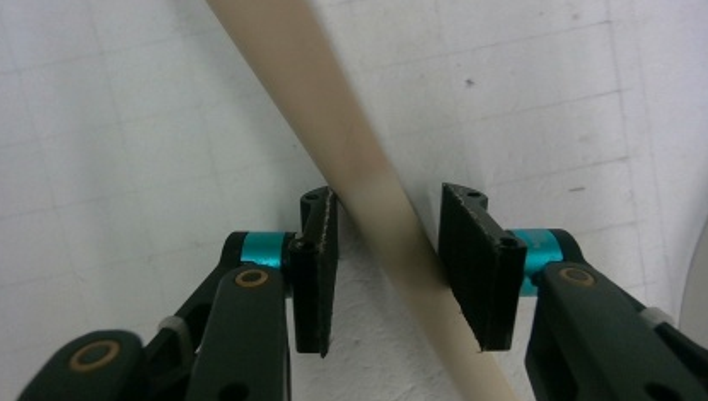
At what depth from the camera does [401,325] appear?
0.107 metres

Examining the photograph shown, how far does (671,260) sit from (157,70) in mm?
153

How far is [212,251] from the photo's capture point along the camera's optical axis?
4.08 inches

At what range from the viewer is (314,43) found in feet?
0.322

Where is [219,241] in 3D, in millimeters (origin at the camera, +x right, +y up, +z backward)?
(-38, -11, -103)

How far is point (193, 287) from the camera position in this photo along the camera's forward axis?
10.4 centimetres

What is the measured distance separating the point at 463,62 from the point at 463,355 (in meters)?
0.078

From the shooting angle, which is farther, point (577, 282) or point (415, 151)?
point (415, 151)

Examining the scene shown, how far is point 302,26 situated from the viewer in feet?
0.312

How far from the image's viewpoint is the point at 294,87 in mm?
95

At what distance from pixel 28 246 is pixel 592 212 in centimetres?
15.9

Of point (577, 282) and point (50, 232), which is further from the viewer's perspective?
point (50, 232)

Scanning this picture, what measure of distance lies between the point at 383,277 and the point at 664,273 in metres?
0.082

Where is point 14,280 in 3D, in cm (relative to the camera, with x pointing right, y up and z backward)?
(-9.5, -2.2, -10.2)

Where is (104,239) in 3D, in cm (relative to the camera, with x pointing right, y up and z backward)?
(-7.0, -1.1, -10.2)

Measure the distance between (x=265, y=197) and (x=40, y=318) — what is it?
0.073 m

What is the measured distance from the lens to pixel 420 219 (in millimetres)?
95

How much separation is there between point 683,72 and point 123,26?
0.501 feet

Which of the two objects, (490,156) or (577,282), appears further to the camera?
(490,156)

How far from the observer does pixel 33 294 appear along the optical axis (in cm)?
10.3

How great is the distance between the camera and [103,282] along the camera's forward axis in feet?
0.338
